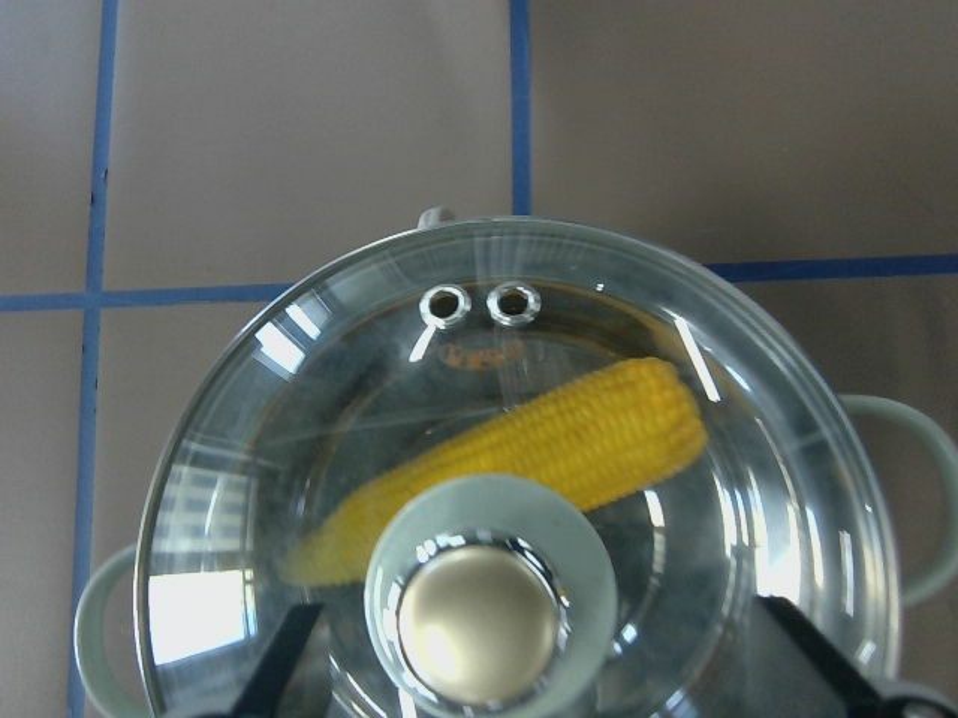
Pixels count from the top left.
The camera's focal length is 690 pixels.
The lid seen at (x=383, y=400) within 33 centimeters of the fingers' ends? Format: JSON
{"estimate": true}
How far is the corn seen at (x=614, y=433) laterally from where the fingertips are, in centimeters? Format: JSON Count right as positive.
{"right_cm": 3.7}
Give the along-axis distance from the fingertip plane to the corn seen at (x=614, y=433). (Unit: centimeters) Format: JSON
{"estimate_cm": 10.0}
